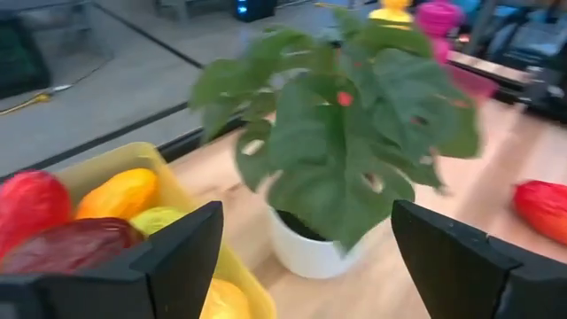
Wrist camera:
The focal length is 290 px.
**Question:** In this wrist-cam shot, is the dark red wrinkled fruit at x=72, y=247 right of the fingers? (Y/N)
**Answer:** N.

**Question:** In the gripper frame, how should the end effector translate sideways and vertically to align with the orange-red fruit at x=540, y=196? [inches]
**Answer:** Right by 10.9 inches and down by 3.5 inches.

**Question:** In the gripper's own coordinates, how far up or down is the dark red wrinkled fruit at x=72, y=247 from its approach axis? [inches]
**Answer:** Down by 2.1 inches.

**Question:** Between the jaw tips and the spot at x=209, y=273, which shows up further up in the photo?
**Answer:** The jaw tips.

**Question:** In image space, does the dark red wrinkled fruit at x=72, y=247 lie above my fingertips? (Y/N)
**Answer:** N.

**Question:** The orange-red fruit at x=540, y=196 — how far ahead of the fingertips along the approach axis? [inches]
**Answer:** About 7.5 inches.

